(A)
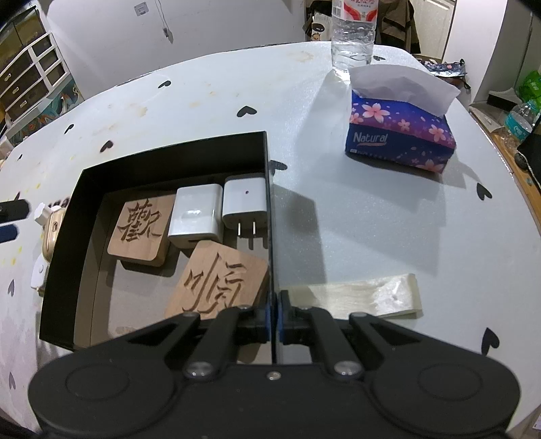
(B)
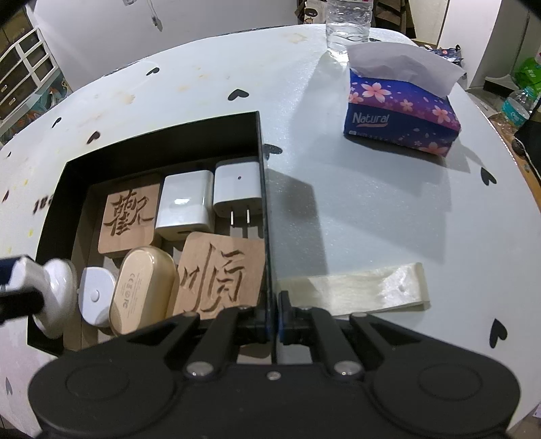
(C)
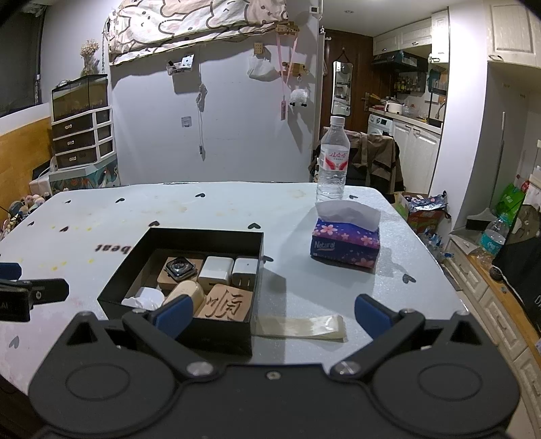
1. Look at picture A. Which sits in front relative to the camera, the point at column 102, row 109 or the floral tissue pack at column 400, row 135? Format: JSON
{"value": "floral tissue pack at column 400, row 135"}
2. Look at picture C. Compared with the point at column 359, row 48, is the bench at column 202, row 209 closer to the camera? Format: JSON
{"value": true}
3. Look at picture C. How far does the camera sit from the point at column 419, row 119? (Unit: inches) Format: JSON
{"value_in": 78.5}
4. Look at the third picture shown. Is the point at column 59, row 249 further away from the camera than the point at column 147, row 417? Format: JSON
{"value": true}
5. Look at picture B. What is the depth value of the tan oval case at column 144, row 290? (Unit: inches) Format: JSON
{"value_in": 5.9}
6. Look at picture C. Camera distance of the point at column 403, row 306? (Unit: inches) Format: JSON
{"value_in": 13.6}
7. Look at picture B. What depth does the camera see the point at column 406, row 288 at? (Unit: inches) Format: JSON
{"value_in": 6.6}
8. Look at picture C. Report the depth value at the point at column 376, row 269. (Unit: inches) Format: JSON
{"value_in": 16.5}
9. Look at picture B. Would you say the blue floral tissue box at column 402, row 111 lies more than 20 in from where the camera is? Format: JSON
{"value": false}
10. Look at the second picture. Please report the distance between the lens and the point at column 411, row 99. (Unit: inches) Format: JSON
{"value_in": 7.3}
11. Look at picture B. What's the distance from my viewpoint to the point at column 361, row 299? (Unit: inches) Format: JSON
{"value_in": 6.9}
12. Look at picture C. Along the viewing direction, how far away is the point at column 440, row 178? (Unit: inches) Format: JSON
{"value_in": 62.8}
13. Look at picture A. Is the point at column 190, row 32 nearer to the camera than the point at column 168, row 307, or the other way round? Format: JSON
{"value": "point at column 168, row 307"}
